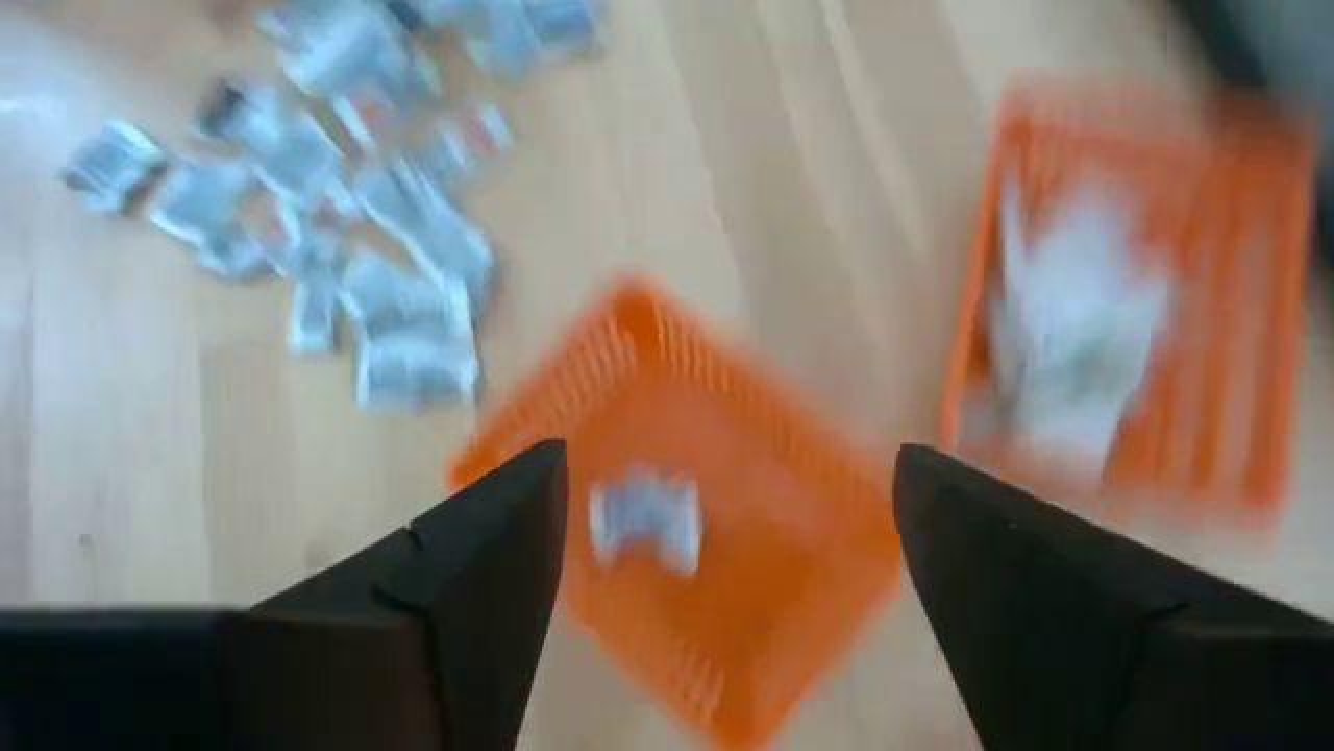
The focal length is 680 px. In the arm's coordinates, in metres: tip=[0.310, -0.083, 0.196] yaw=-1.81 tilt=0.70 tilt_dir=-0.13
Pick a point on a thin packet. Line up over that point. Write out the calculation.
Thin packet: pixel (117, 163)
Going straight down, the gripper lands at: (733, 566)
Offset right in the image ≈ -0.337 m
Offset up in the image ≈ 0.217 m
Image right, in the arm's axes = (cos(yaw), sin(yaw)) = (cos(-1.81), sin(-1.81)) = (-0.237, -0.972)
Image up, in the arm's axes = (-sin(yaw), cos(yaw)) = (0.972, -0.237)
Move = offset right * image right + offset up * image up = -0.337 * (-0.237, -0.972) + 0.217 * (0.972, -0.237) = (0.291, 0.276) m
New position = tip + move = (0.310, -0.083) + (0.291, 0.276) = (0.601, 0.193) m
Distance to move = sqrt(0.291^2 + 0.276^2) = 0.401 m
Lined up before the move (within 0.02 m)? 0.401 >= 0.02, so no
